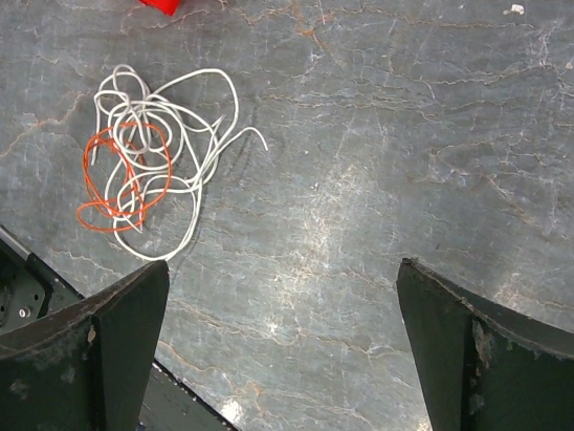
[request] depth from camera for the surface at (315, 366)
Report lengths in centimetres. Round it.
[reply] About 29 cm
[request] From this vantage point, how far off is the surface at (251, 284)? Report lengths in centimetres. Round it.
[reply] About 32 cm
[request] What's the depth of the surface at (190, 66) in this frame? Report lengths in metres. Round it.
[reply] About 0.34 m
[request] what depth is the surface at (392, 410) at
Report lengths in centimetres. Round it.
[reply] About 27 cm
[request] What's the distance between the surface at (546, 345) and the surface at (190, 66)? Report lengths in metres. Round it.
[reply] About 0.33 m
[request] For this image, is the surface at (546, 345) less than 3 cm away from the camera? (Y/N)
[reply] N
